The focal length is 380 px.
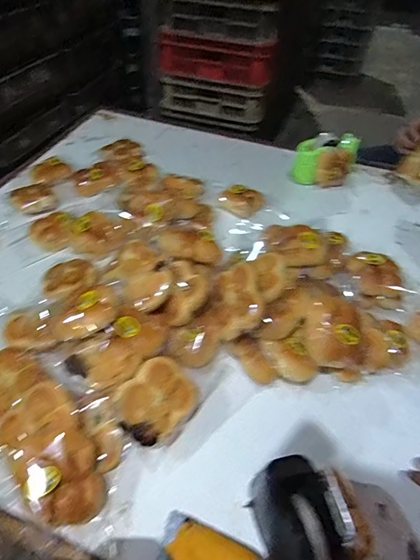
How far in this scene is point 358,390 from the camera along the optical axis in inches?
26.72

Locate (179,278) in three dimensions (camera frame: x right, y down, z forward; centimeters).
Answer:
(-5.8, -0.4, 69.9)

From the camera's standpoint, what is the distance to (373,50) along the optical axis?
2379mm

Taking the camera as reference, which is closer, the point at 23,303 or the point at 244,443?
the point at 244,443

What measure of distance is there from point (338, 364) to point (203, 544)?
0.33 meters

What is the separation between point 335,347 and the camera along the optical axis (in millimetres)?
640

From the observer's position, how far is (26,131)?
100.8cm

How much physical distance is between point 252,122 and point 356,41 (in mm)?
1453

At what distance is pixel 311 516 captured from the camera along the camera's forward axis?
462 mm

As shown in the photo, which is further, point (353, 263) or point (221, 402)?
point (353, 263)

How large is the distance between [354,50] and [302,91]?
433 millimetres

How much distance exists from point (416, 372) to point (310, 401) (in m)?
0.21

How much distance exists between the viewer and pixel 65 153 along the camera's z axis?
3.757 feet

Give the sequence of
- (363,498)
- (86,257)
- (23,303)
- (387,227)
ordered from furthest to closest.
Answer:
(387,227) > (86,257) > (23,303) > (363,498)

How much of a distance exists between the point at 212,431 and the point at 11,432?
1.003 ft

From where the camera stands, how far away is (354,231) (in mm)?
1061

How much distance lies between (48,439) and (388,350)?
0.58m

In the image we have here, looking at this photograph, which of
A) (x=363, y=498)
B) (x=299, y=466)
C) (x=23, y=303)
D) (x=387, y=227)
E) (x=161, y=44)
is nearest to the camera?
(x=299, y=466)

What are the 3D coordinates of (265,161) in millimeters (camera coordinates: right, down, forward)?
(170, -368, 1163)

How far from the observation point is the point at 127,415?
55.5 centimetres

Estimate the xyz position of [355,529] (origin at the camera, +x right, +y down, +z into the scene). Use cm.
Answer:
(17.0, 29.3, 46.6)

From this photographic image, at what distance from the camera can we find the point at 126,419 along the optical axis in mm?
554

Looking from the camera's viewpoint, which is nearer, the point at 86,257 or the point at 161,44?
the point at 86,257
